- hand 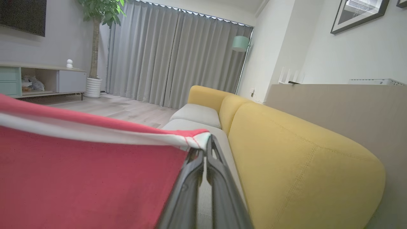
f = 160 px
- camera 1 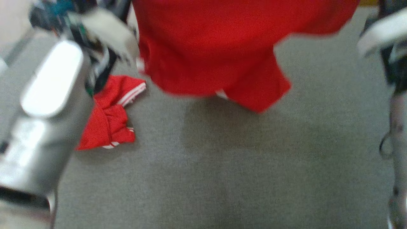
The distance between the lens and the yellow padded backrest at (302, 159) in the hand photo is 0.45 metres.
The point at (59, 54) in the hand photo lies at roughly 2.28 metres from the camera.
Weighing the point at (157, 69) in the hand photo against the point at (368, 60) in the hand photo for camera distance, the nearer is the point at (368, 60) in the hand photo.
